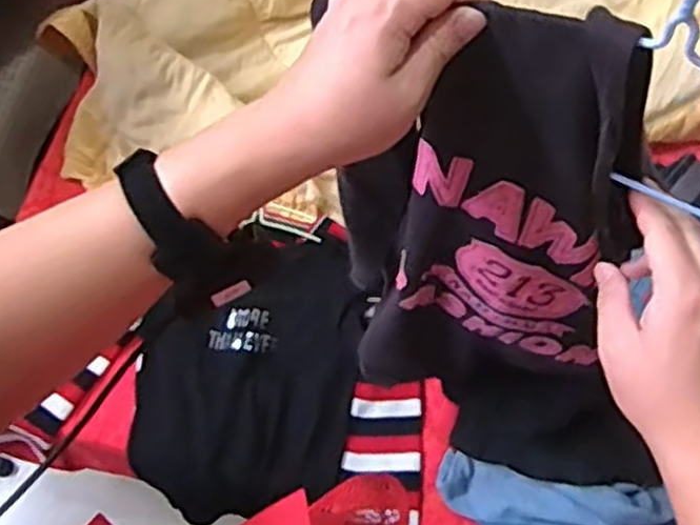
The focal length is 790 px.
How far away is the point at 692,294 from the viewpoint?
17.10 inches

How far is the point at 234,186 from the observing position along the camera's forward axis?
0.43 metres

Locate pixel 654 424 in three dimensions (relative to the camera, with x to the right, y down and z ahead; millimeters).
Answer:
(174, 92, 439)

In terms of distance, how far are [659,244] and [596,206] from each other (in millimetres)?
52

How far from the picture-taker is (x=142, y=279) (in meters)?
0.44

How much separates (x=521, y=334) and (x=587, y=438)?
309mm

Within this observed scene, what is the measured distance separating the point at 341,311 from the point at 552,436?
35.6cm

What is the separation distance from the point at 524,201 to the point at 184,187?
233 mm

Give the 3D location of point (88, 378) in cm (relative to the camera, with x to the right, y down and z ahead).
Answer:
(-38.1, 17.2, 119.1)

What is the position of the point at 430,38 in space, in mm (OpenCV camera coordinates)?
(44, -120, 429)

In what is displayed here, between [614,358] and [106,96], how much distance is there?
1071mm

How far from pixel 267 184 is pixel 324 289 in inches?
29.88

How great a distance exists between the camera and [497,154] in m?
0.52

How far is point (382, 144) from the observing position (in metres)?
0.44

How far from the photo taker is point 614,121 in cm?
41.9

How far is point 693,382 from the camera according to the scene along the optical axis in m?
0.43

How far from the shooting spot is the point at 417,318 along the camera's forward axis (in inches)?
37.87

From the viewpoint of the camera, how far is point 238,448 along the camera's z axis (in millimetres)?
1116
